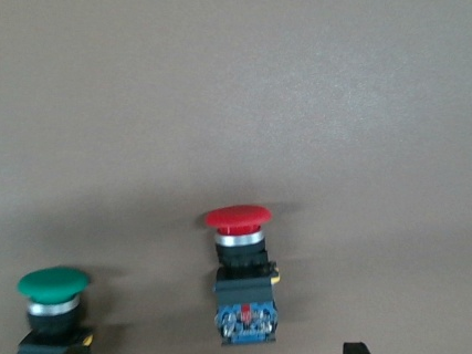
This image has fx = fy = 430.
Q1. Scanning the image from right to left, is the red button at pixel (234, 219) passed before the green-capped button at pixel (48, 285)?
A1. Yes.

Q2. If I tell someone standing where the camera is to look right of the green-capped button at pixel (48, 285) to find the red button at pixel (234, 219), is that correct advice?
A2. Yes.

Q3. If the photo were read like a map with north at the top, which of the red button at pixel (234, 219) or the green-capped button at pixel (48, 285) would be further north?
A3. The red button.

